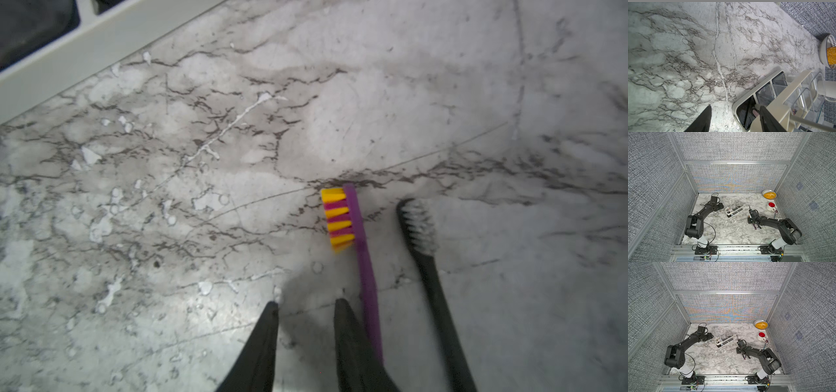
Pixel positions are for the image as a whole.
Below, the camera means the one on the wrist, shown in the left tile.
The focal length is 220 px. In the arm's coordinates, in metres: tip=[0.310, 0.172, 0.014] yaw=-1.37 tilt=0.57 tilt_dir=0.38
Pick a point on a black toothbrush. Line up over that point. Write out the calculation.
Black toothbrush: pixel (430, 271)
Where the gripper would land: (307, 313)
Offset right in the image ~ 0.051 m
Offset up in the image ~ 0.020 m
Image right, in the arm's axes = (cos(yaw), sin(yaw)) = (cos(-1.37), sin(-1.37)) = (0.199, -0.980)
Image up, in the arm's axes = (-sin(yaw), cos(yaw)) = (0.980, 0.199)
Move = offset right * image right + offset up * image up = 0.051 * (0.199, -0.980) + 0.020 * (0.980, 0.199) = (0.030, -0.046) m
New position = tip + move = (0.310, 0.172) + (0.030, -0.046) = (0.340, 0.126) m
Distance to move = sqrt(0.030**2 + (-0.046)**2) = 0.055 m
Lined up before the move (within 0.02 m)? 0.055 >= 0.02, so no
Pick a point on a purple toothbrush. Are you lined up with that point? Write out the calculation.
Purple toothbrush: pixel (362, 244)
Where the gripper would land: (307, 313)
Offset right in the image ~ 0.023 m
Offset up in the image ~ 0.029 m
Image right, in the arm's axes = (cos(yaw), sin(yaw)) = (cos(-1.37), sin(-1.37)) = (0.199, -0.980)
Image up, in the arm's axes = (-sin(yaw), cos(yaw)) = (0.980, 0.199)
Move = offset right * image right + offset up * image up = 0.023 * (0.199, -0.980) + 0.029 * (0.980, 0.199) = (0.033, -0.017) m
New position = tip + move = (0.310, 0.172) + (0.033, -0.017) = (0.343, 0.155) m
Distance to move = sqrt(0.033**2 + (-0.017)**2) = 0.037 m
Lined up (within 0.02 m)? 0.037 >= 0.02, so no
